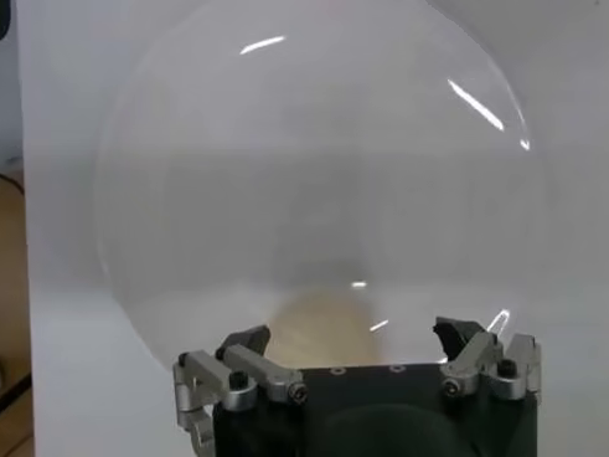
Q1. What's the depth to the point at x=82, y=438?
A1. About 0.288 metres

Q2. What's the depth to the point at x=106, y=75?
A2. About 0.290 metres

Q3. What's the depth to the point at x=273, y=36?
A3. About 0.288 metres

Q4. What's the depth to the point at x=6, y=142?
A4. About 0.764 metres

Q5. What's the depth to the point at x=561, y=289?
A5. About 0.325 metres

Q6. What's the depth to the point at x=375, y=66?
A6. About 0.299 metres

